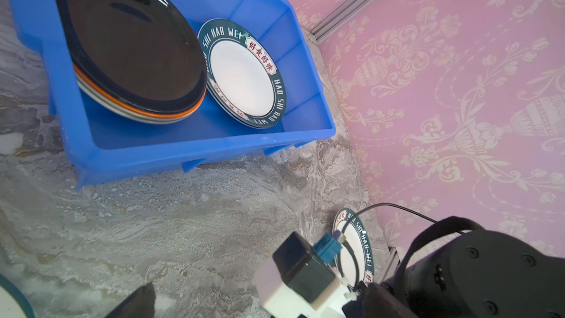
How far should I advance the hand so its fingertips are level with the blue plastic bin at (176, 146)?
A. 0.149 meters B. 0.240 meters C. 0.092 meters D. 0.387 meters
C.
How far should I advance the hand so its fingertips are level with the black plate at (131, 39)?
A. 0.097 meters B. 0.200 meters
B.
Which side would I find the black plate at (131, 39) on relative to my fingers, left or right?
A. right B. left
B.
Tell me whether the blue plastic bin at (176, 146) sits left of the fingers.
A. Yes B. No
A.
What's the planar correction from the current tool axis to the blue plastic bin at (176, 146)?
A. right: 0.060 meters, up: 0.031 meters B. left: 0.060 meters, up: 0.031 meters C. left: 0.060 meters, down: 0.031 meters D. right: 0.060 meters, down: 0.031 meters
B.
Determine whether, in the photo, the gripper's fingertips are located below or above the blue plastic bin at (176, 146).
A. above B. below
B.
